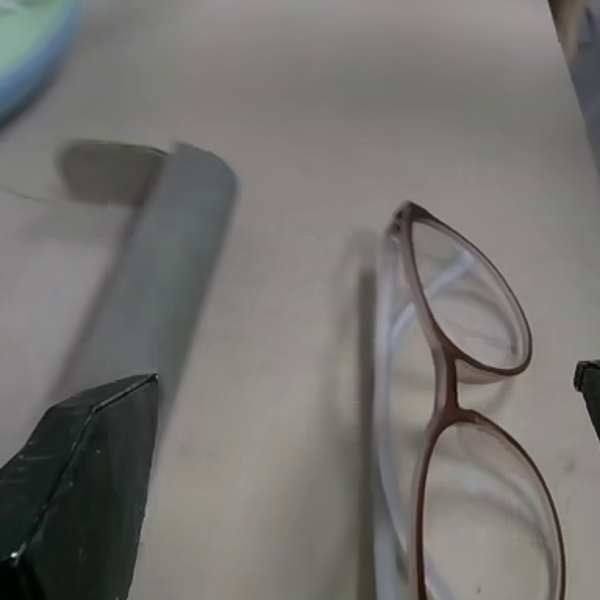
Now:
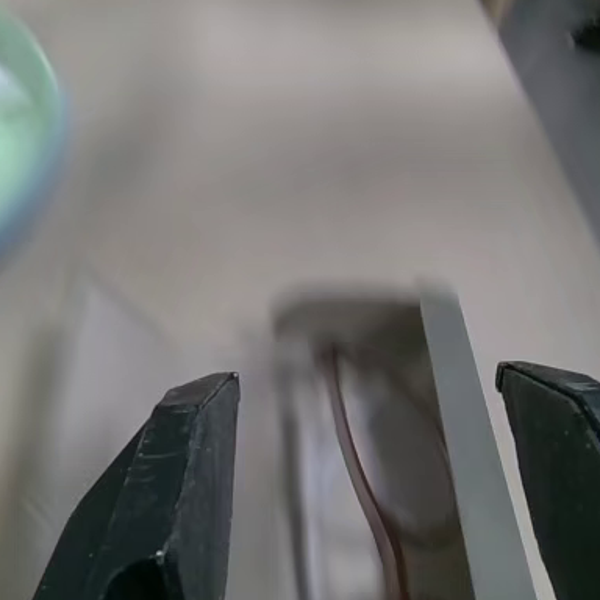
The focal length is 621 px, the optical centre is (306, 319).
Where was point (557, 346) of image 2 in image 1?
[548, 282]
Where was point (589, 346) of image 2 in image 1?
[585, 288]
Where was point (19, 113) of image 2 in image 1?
out of view
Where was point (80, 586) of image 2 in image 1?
on the gripper
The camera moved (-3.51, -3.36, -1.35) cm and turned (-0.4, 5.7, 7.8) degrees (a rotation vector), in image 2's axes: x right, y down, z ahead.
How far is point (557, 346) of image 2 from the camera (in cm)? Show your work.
Match in image 1: (548, 282)
Lens distortion: small
With the camera's turn undone = (548, 282) rotated by (0.4, -5.7, -7.8) degrees = (472, 252)
Disparity in y = 252 - 346 = -94 px
Pixels from centre = 252 - 319 = -67 px
Depth = (focal length * move down - pixels from centre * move ahead) / disparity = (621 * (-3.36) - (-67) * (-1.35)) / (-94) = (-2086.56 - 90.45) / (-94) = -2177.01 / (-94) = 23.2 cm
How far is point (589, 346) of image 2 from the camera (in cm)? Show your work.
Match in image 1: (585, 288)
Lens distortion: small
With the camera's turn undone = (585, 288) rotated by (0.4, -5.7, -7.8) degrees = (507, 253)
Disparity in y = 253 - 346 = -93 px
Pixels from centre = 253 - 319 = -66 px
Depth = (focal length * move down - pixels from centre * move ahead) / disparity = (621 * (-3.36) - (-66) * (-1.35)) / (-93) = (-2086.56 - 89.1) / (-93) = -2175.66 / (-93) = 23.4 cm
